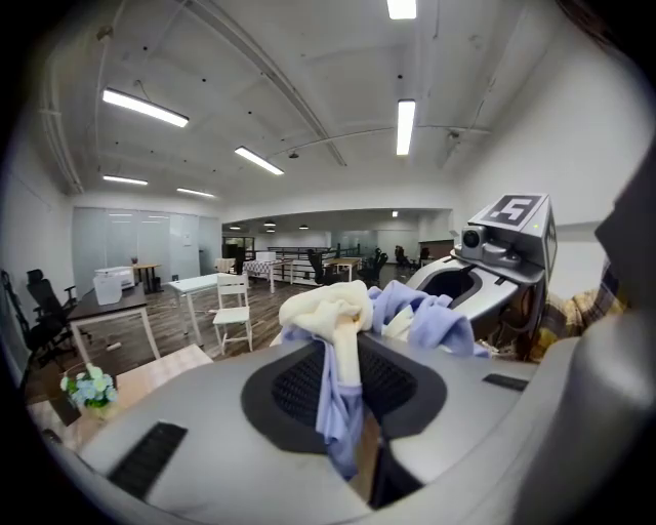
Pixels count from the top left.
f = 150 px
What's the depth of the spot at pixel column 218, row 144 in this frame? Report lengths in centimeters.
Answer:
245.6 centimeters
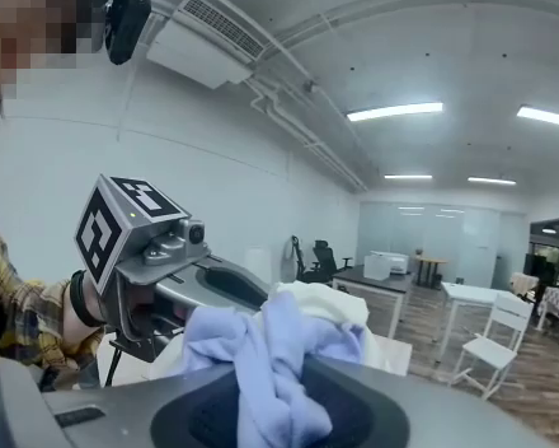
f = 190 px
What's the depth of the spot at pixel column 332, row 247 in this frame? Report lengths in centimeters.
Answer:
477.4 centimeters
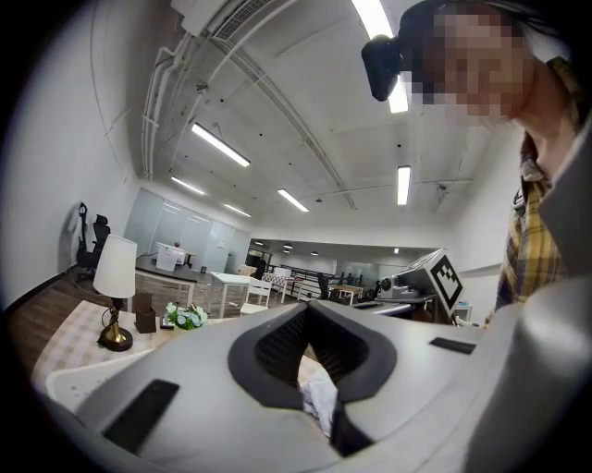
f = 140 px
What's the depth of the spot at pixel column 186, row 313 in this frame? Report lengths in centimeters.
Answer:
40.7 centimeters
